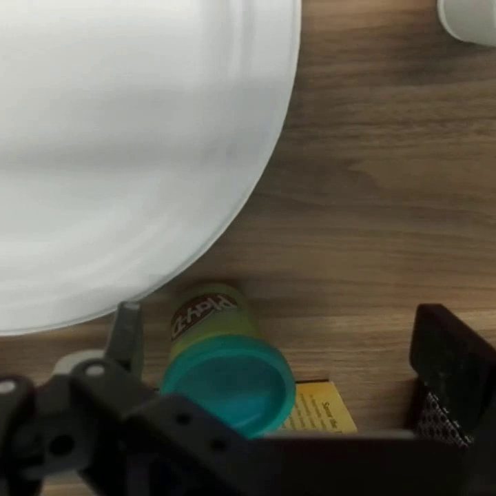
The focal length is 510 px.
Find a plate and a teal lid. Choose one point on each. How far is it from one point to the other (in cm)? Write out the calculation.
Plate: pixel (5, 149), depth ≈ 19.1 cm
Teal lid: pixel (229, 373), depth ≈ 18.2 cm
Difference in the image plane ≈ 11.8 cm
Depth difference = 19.1 - 18.2 = 0.9 cm
Total distance = sqrt(difference in the image plane^2 + depth difference^2) = sqrt(11.8^2 + 0.9^2) = 11.8 cm
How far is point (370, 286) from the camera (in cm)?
23.4
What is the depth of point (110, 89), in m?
0.183
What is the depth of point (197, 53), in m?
0.178
